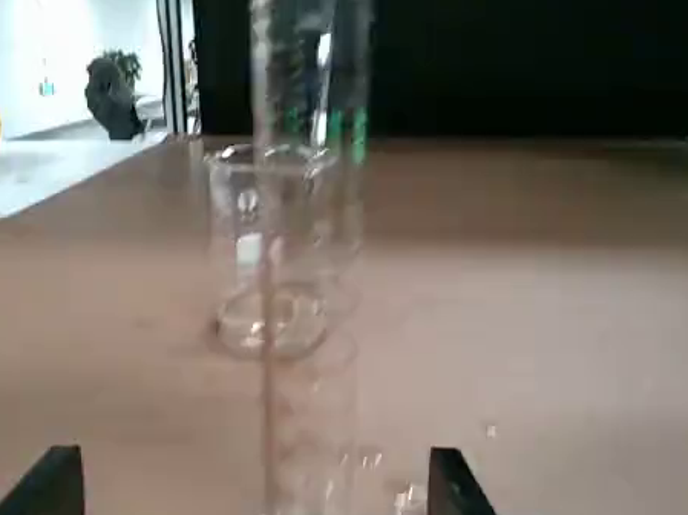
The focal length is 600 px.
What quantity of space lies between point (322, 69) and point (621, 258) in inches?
18.41

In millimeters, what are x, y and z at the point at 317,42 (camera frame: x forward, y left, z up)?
(182, 8, 66)

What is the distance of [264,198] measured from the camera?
0.224m

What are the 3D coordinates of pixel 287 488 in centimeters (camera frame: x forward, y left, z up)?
(26.1, 2.5, -10.2)

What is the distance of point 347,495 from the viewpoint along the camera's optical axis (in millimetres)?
258

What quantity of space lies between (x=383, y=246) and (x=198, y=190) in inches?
13.14

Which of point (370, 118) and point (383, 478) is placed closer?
point (383, 478)

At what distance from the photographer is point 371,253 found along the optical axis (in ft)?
1.870

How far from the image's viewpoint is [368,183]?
86.3cm

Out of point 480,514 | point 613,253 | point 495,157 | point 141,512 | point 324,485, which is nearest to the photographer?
point 480,514

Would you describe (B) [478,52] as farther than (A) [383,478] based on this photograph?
Yes

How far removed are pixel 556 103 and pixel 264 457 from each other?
1.206 meters

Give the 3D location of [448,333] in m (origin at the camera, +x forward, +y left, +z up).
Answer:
(0.413, -0.070, -0.052)

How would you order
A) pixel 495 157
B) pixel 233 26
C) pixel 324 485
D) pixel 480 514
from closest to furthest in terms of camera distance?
1. pixel 480 514
2. pixel 324 485
3. pixel 495 157
4. pixel 233 26

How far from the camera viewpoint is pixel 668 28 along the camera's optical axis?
1.257m

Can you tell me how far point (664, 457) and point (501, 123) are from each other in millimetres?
1104

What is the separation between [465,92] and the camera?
1.290 meters

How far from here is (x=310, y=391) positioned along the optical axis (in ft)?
1.106

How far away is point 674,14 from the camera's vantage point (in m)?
1.249

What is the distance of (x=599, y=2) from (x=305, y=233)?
123.4cm

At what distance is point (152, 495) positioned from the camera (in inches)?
9.91

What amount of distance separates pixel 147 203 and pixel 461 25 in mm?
814

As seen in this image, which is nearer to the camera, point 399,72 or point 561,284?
point 561,284
